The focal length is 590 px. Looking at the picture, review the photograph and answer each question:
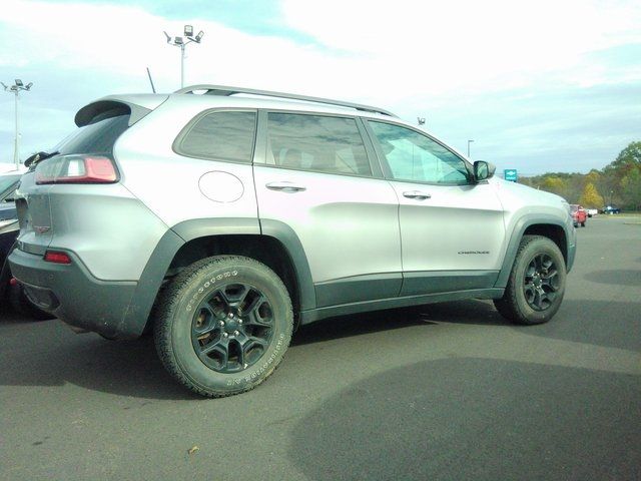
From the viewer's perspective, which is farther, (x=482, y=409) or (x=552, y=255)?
(x=552, y=255)

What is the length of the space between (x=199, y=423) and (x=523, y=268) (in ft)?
10.8

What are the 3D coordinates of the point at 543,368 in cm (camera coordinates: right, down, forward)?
(159, 91, 423)

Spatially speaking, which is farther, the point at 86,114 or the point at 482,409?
the point at 86,114

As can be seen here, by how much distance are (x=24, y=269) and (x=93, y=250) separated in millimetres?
663

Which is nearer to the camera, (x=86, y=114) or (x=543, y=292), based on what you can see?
(x=86, y=114)

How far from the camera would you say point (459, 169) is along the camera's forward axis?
16.8 ft

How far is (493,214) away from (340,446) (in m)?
2.80

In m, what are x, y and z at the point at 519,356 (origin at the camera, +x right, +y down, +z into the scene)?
(1.52, 0.88, 4.53)

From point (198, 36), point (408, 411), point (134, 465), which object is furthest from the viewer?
point (198, 36)

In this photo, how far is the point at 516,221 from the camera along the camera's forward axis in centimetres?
523

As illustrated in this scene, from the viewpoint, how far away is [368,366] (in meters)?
4.30

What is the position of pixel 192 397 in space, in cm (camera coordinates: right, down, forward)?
(-80, 98, 371)

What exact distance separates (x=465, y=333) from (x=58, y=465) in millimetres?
3535

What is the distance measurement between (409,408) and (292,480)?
1.04 m

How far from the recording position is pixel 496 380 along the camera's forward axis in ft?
13.0

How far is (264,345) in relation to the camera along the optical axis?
3801 millimetres

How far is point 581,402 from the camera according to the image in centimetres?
356

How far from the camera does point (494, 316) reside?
6.01m

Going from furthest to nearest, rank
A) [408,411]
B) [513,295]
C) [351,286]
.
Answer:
[513,295]
[351,286]
[408,411]

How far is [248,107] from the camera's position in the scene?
159 inches

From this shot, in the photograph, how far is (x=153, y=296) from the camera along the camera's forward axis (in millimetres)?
3447

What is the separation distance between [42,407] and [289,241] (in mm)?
1811
